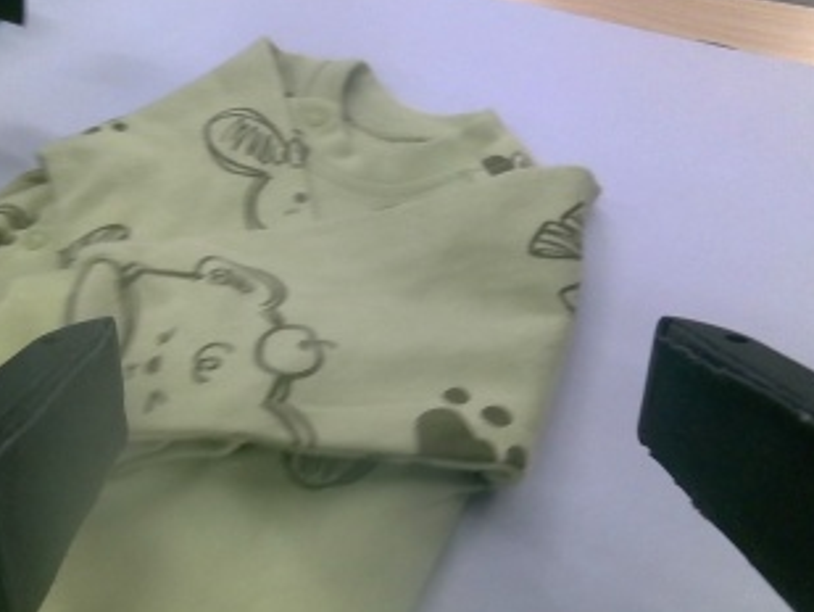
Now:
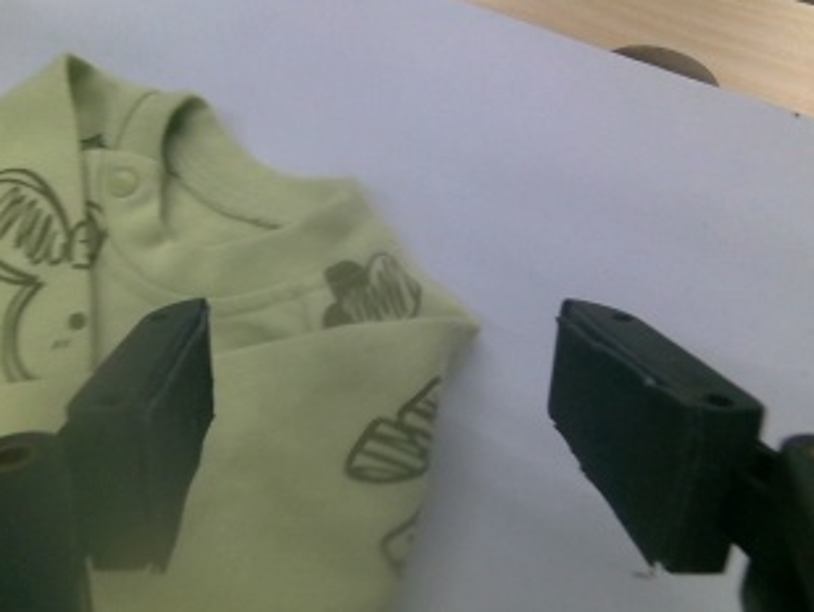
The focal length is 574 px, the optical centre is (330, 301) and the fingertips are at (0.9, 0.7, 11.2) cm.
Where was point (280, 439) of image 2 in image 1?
[480, 236]
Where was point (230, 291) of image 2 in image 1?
[412, 177]
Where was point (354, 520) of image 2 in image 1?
[539, 280]
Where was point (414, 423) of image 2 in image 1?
[572, 225]
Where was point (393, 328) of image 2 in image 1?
[549, 170]
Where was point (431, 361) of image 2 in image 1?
[580, 190]
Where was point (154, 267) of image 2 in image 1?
[349, 168]
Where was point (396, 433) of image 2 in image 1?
[561, 230]
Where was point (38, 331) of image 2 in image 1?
[271, 205]
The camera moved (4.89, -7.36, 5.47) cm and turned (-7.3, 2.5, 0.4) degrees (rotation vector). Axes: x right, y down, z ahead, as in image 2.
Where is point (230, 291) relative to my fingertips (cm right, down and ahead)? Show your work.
Same point in image 1: (412, 177)
Lens distortion: small
Without the rotation = (412, 177) rotated by (7.3, -2.5, -0.4) degrees = (388, 98)
Disparity in y = 98 − 291 = -193 px
Pixels from centre = 98 − 301 = -203 px
Depth = (focal length × move down − pixels from centre × move ahead) ÷ disparity = (574 × (-7.36) − (-203) × 5.47) ÷ (-193) = (-4224.64 − (-1110.41)) ÷ (-193) = -3114.23 ÷ (-193) = 16.1 cm
Right of the camera = (x − centre x) × depth ÷ focal length = (230 − 330) × 16.1 ÷ 574 = -2.8 cm
Down from the camera = (y − centre y) × depth ÷ focal length = (291 − 301) × 16.1 ÷ 574 = -0.3 cm
From the fingertips = (right, down, depth) − fingertips = (-2.8, -0.3, 16.1) − (0.9, 0.7, 11.2) = (-3.7, -1.0, 4.9) cm
Between the fingers? no
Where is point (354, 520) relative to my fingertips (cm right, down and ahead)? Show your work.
Same point in image 1: (539, 280)
Lens distortion: small
Without the rotation = (539, 280) rotated by (7.3, -2.5, -0.4) degrees = (513, 206)
Disparity in y = 206 − 520 = -314 px
Pixels from centre = 206 − 301 = -95 px
Depth = (focal length × move down − pixels from centre × move ahead) ÷ disparity = (574 × (-7.36) − (-95) × 5.47) ÷ (-314) = (-4224.64 − (-519.65)) ÷ (-314) = -3704.99 ÷ (-314) = 11.8 cm
Right of the camera = (x − centre x) × depth ÷ focal length = (354 − 330) × 11.8 ÷ 574 = 0.5 cm
Down from the camera = (y − centre y) × depth ÷ focal length = (520 − 301) × 11.8 ÷ 574 = 4.5 cm
From the fingertips = (right, down, depth) − fingertips = (0.5, 4.5, 11.8) − (0.9, 0.7, 11.2) = (-0.4, 3.8, 0.6) cm
Between the fingers? no
